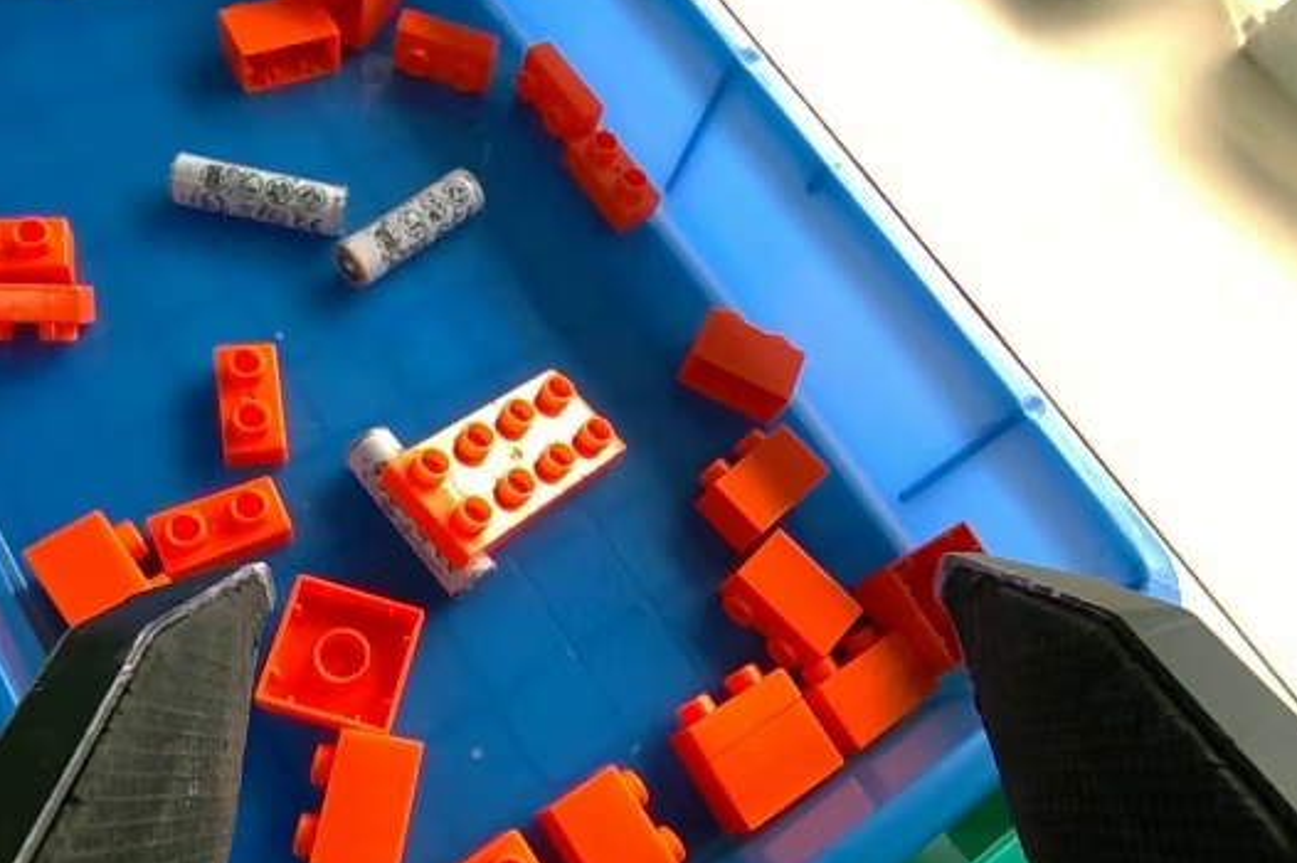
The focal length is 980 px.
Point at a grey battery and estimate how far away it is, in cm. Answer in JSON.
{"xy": [205, 183], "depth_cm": 24.7}
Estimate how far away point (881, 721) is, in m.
0.227
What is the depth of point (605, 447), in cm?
24.1
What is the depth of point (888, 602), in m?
0.238
